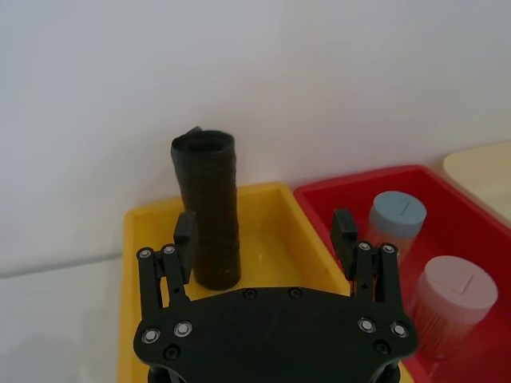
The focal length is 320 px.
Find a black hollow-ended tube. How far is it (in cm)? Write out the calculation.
Location: (209, 207)
Opposite edges: (184, 209), (236, 207)
Size in pixels = √((236 - 184)² + (209 - 207)²) = 52 px
True size ≈ 4.6 cm
Depth = focal length · true size / size in pixels = 320 · 4.6 / 52 = 28.3 cm
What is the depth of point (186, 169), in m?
0.243
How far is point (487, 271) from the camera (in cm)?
33.7
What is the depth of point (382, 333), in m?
0.101
